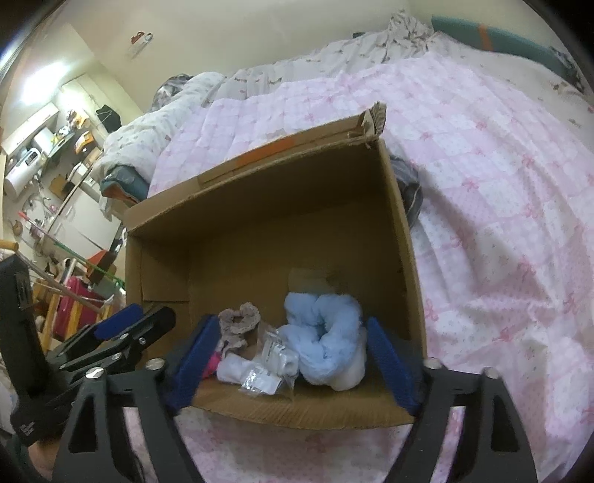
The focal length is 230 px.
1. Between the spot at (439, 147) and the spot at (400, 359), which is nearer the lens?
the spot at (400, 359)
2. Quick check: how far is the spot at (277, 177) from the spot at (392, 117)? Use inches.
13.8 inches
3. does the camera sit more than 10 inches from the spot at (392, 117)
yes
